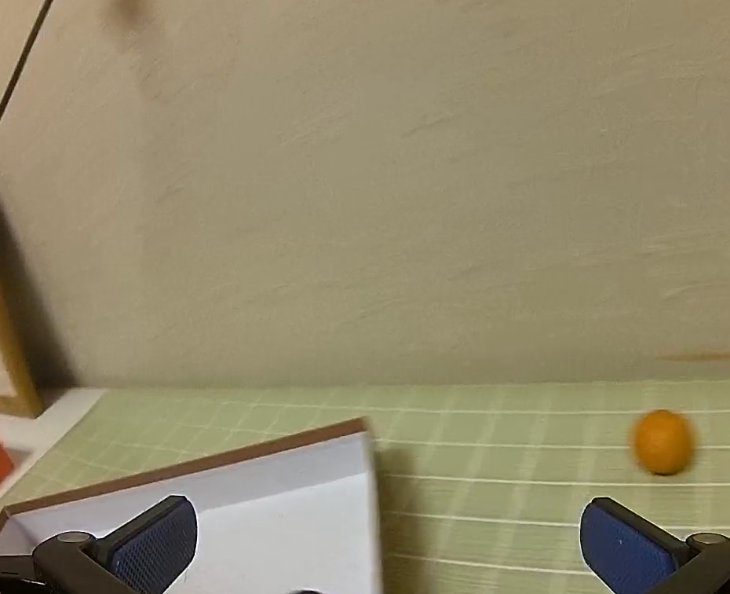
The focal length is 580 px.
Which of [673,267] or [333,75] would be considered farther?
[333,75]

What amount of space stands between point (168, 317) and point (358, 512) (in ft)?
1.153

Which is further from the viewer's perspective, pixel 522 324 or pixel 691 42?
pixel 522 324

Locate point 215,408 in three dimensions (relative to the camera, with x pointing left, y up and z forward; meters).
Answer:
(0.147, -0.107, 0.557)

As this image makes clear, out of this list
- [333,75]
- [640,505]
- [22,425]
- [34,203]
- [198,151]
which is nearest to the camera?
[640,505]

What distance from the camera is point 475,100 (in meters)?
0.390

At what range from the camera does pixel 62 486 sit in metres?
0.501

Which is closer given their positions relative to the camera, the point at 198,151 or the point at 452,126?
the point at 452,126

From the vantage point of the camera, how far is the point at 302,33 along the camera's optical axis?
0.418m

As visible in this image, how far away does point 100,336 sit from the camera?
2.271 feet

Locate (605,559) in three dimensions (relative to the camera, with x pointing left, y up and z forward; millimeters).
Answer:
(-51, -54, 108)

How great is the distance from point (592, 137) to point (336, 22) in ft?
0.660

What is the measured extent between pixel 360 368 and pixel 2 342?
50.5 centimetres

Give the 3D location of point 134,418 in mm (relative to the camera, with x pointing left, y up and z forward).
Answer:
(249, -126, 591)

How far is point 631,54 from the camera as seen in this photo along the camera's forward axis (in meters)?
0.329

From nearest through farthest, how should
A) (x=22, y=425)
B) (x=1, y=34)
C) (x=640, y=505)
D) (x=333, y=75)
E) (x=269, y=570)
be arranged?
(x=640, y=505), (x=269, y=570), (x=333, y=75), (x=1, y=34), (x=22, y=425)

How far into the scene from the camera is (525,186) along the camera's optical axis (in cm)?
40.1

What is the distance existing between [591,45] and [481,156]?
4.46 inches

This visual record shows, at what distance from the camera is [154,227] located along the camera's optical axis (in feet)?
1.875

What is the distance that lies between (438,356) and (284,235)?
0.169 metres

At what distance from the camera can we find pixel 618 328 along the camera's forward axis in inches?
16.28

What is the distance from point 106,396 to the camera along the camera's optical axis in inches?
26.38

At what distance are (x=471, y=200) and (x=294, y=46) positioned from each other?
0.181 metres
